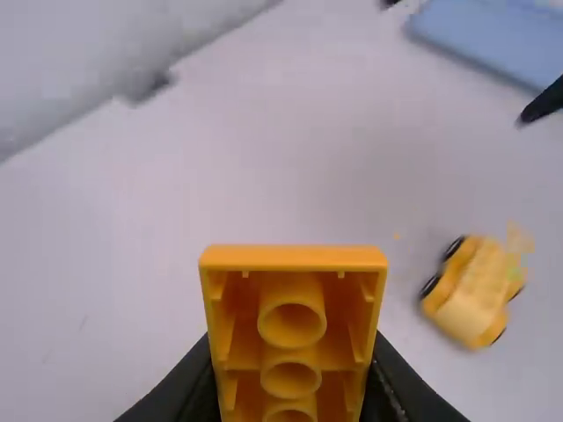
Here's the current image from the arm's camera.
- What's the range from the camera to pixel (85, 242) in millimetres? Number only.
= 280
- Depth of pixel (351, 61) from the viewer in millimetres? Number only.
= 450
- is pixel (246, 207) behind pixel (333, 403) depth-wise
= yes
